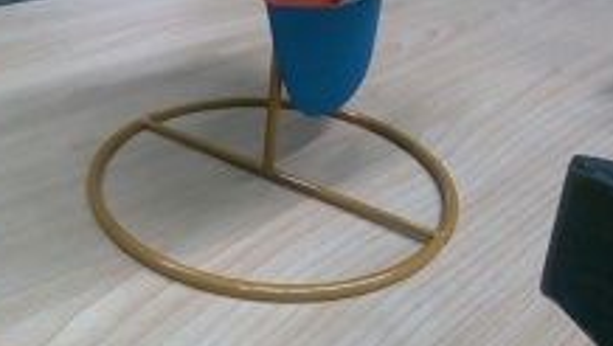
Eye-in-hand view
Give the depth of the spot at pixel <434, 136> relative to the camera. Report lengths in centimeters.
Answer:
Approximately 33.0 centimetres
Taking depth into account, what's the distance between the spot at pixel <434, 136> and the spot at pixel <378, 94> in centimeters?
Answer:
Approximately 5.5 centimetres
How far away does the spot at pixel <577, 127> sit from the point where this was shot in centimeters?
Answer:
Approximately 35.5 centimetres
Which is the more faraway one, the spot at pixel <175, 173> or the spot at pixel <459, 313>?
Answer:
The spot at pixel <175, 173>
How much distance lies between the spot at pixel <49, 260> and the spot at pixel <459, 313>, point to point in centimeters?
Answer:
Approximately 14.5 centimetres
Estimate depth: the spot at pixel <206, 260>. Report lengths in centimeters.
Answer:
Approximately 22.4 centimetres
